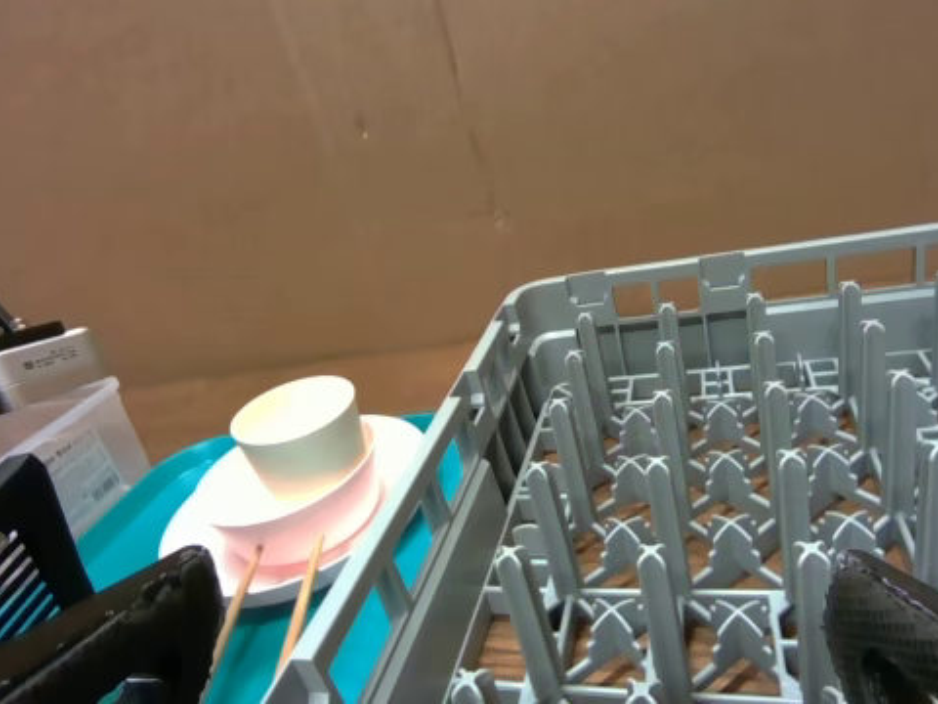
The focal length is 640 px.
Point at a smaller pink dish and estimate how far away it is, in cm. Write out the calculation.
Location: (266, 519)
Opposite edges: (206, 519), (378, 480)
Apparent size = sqrt((378 - 206)^2 + (519 - 480)^2) = 176 px
Actual size: about 10.3 cm
Distance from the camera = focal length * actual size / apparent size = 640 * 10.3 / 176 = 37.5 cm
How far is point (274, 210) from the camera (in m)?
0.636
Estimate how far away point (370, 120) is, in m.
0.574
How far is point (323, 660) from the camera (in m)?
0.205
